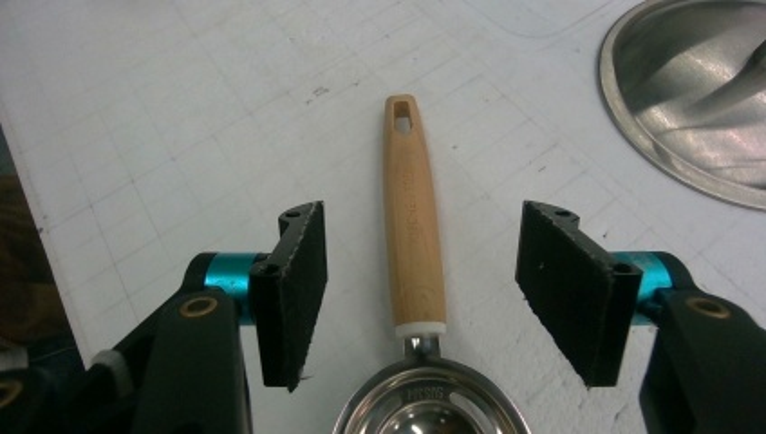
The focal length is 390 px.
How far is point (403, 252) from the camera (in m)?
0.163
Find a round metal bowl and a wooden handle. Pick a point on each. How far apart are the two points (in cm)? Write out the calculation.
Round metal bowl: pixel (681, 67), depth ≈ 20.8 cm
Wooden handle: pixel (416, 275), depth ≈ 15.8 cm
Difference across the image ≈ 17.9 cm
Depth difference = 20.8 - 15.8 = 5.0 cm
Distance = √(difference across the image² + depth difference²) = √(17.9² + 5.0²) = 18.6 cm
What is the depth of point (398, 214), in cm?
17.1
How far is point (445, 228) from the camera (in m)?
0.185
